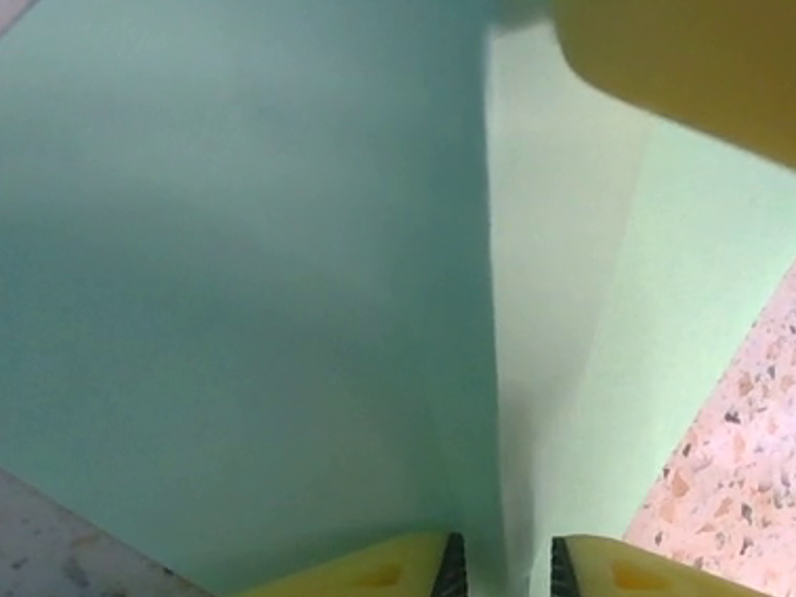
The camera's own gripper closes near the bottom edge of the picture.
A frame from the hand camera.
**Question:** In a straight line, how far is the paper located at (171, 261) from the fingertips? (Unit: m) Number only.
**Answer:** 0.050

